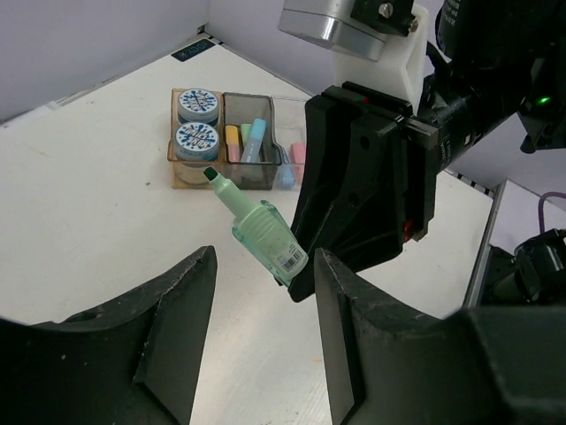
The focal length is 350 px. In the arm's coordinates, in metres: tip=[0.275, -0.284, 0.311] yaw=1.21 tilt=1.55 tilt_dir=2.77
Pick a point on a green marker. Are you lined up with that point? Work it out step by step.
Green marker: at (260, 227)
Going straight down, the gripper lands at: (213, 394)
Error right in the image ≈ 0.001 m
Error up in the image ≈ 0.029 m
Image right, in the arm's axes = (cos(yaw), sin(yaw)) = (cos(1.21), sin(1.21)) = (0.353, 0.936)
Image up, in the arm's axes = (-sin(yaw), cos(yaw)) = (-0.936, 0.353)
Move = error right · image right + error up · image up = 0.001 · (0.353, 0.936) + 0.029 · (-0.936, 0.353) = (-0.027, 0.011) m
Target = tip + move = (0.275, -0.284) + (-0.027, 0.011) = (0.248, -0.273) m
Distance to move = √((-0.027)² + 0.011²) = 0.029 m
Lined up (within 0.02 m)? 0.029 ≥ 0.02, so no
